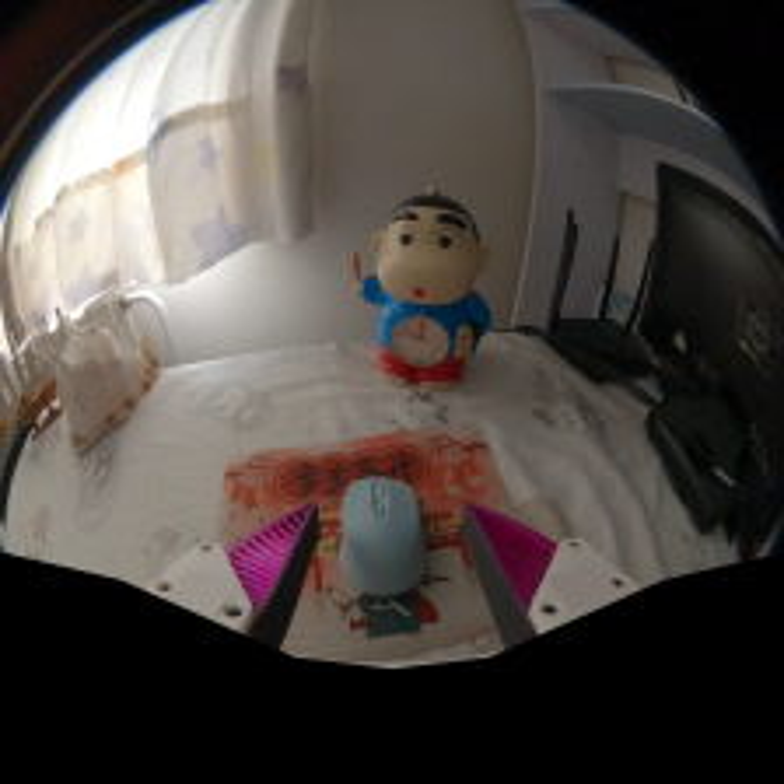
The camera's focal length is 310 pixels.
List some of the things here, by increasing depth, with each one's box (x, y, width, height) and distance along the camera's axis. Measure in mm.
- light blue computer mouse: [340, 476, 87, 119], 187 mm
- cartoon boy figurine clock: [354, 189, 136, 199], 255 mm
- red mouse pad: [220, 424, 294, 238], 281 mm

